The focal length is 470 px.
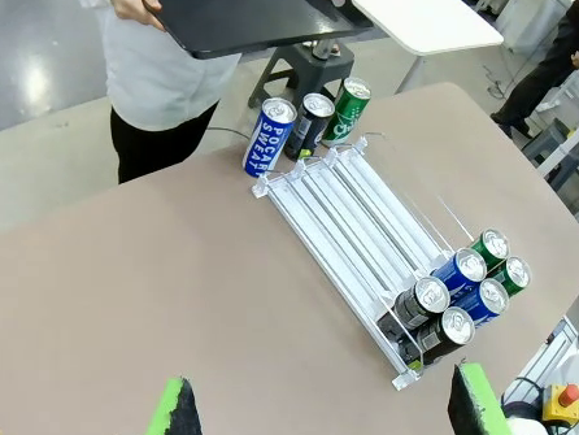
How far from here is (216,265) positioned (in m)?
0.65

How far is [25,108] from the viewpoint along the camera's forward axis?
1891 millimetres

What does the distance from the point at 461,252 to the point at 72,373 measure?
21.12 inches

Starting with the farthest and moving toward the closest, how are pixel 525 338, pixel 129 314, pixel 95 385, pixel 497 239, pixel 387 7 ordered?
pixel 387 7 → pixel 525 338 → pixel 497 239 → pixel 129 314 → pixel 95 385

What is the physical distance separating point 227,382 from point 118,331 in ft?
0.51

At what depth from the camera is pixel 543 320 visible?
2.599ft

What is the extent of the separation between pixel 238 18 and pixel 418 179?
0.46 meters

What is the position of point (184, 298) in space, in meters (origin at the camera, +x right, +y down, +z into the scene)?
(-0.141, 0.106, 0.612)

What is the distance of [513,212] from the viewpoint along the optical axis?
0.93m

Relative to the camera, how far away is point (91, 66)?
7.057 feet

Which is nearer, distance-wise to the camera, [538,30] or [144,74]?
[144,74]

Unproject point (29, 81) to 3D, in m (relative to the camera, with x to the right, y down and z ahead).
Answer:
(-1.262, -0.693, 1.990)

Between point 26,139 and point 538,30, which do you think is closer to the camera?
point 26,139

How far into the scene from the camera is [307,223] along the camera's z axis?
0.74 meters

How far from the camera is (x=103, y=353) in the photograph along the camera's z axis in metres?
0.54

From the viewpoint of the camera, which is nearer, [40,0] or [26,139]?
[26,139]

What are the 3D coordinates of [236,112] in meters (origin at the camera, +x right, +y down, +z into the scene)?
(-0.240, -0.485, 2.106)

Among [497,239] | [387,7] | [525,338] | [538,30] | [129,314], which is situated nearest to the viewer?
[129,314]

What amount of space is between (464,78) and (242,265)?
288.7 cm

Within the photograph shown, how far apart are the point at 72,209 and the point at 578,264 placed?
1.02m

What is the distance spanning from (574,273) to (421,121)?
0.48 meters

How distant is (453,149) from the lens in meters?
0.98

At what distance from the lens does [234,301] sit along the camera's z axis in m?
0.63
